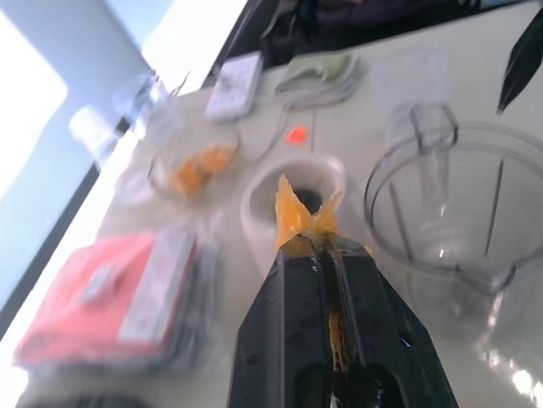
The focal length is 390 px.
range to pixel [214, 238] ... 21.1 inches
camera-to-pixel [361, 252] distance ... 3.2 inches
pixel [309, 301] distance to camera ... 2.6 inches
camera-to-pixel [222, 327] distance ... 17.8 inches
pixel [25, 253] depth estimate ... 30.2 inches
